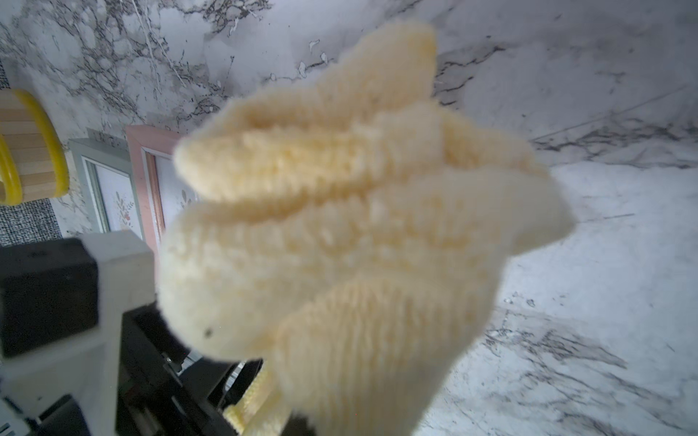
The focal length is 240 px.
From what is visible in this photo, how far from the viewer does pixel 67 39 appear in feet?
0.955

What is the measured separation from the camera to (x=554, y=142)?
0.417 ft

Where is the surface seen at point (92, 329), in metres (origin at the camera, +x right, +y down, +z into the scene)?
(-0.105, 0.046, 0.103)

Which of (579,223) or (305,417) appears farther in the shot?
(579,223)

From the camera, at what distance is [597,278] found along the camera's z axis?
0.447 feet

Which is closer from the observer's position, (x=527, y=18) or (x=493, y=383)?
(x=527, y=18)

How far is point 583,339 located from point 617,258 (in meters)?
0.052

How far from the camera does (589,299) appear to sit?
14.1cm

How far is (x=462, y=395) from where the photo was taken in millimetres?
197

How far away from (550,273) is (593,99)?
8.9cm

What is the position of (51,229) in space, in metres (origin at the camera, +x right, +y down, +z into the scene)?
(-0.603, 0.033, 0.507)

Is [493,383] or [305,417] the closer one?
[305,417]

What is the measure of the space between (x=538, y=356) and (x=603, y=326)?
1.60 inches

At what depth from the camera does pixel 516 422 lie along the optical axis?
18.3cm

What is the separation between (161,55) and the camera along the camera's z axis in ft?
0.755

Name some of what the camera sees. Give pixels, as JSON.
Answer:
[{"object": "cloth", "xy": [358, 226]}]

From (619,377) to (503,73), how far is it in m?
0.180

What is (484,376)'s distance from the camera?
18.3cm
